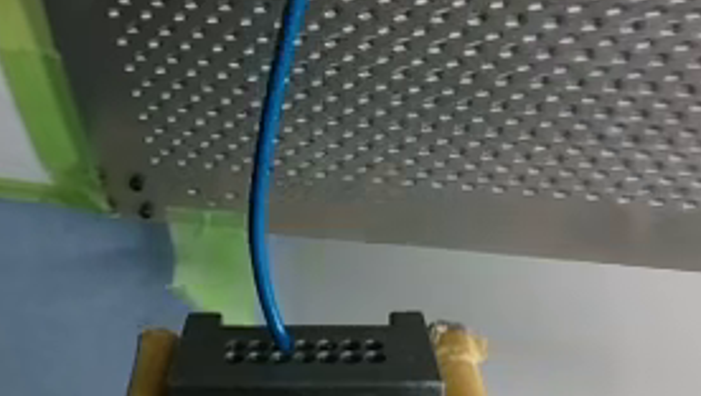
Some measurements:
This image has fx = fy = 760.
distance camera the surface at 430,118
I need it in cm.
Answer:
47.2 cm
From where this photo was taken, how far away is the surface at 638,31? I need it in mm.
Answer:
414 mm
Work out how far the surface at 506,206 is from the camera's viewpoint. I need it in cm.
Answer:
51.6 cm
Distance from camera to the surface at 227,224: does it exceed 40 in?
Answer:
no
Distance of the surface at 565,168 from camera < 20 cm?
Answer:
no
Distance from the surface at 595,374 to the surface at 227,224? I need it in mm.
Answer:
340 mm
